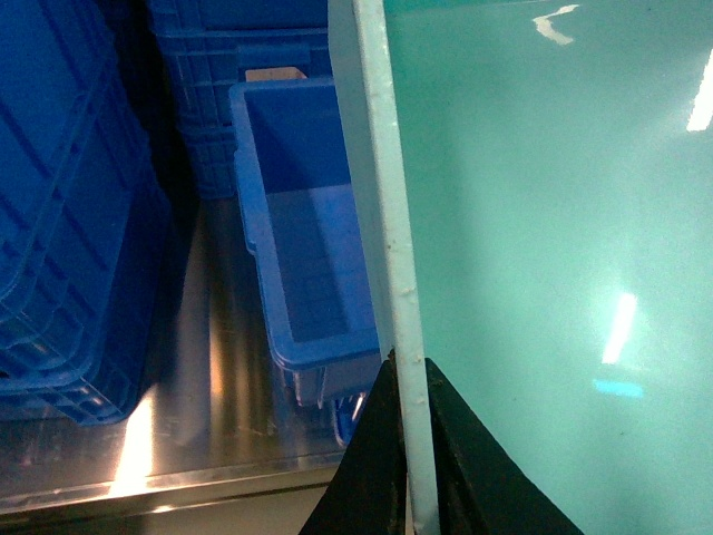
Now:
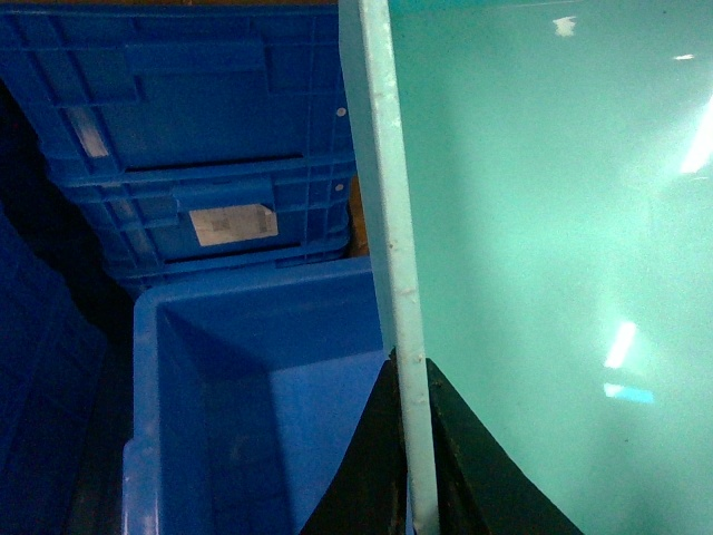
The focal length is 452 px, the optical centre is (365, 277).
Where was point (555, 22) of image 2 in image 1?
out of view
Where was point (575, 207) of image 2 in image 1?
out of view
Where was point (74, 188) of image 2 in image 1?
[168, 39]
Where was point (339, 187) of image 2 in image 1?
hidden
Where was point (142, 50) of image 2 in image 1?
out of view
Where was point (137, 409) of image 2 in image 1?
[237, 146]
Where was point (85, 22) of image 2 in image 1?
out of view
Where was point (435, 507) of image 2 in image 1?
on the gripper
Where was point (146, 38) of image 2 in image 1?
out of view
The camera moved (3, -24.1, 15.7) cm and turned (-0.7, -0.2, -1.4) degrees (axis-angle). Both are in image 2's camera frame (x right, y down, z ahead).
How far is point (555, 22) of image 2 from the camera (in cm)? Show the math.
Match in image 1: out of view, so can't triangulate
Depth by eye ~ 17.5 cm
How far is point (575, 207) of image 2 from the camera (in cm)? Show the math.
Match in image 1: out of view, so can't triangulate
Depth by eye ~ 17.4 cm
